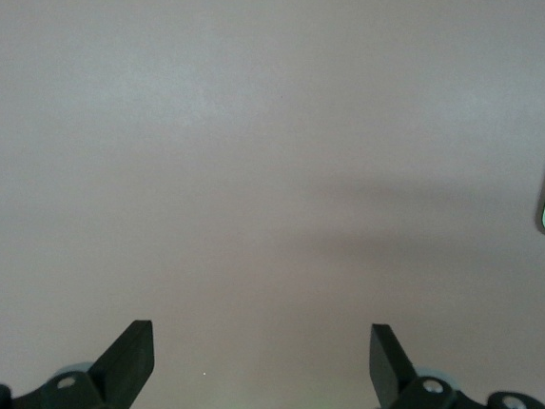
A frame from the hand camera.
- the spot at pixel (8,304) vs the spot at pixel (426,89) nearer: The spot at pixel (426,89).
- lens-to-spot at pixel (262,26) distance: 22.4 inches.
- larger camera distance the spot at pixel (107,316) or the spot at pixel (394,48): The spot at pixel (107,316).
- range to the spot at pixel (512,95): 22.5 inches.
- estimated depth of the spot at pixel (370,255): 24.7 inches.
